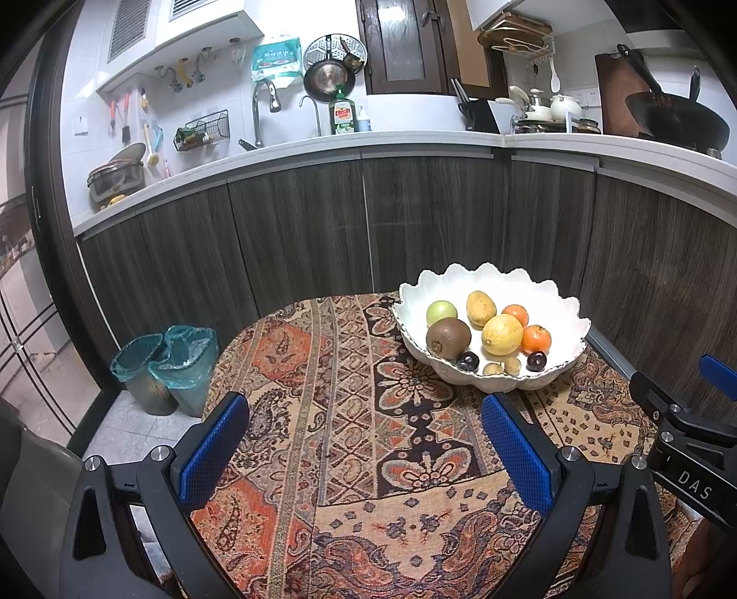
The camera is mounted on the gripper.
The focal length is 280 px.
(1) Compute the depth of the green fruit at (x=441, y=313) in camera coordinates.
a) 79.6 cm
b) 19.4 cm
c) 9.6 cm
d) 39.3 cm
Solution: d
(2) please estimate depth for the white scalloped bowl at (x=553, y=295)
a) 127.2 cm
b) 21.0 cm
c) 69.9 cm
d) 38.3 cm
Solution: d
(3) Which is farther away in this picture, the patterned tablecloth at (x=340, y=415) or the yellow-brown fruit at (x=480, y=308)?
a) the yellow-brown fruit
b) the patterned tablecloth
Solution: a
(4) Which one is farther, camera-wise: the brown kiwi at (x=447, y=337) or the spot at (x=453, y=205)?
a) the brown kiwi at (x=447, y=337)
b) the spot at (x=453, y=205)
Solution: b
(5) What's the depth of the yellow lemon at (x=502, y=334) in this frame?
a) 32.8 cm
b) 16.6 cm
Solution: a
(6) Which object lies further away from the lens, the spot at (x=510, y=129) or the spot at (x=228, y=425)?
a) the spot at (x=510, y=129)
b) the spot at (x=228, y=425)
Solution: a
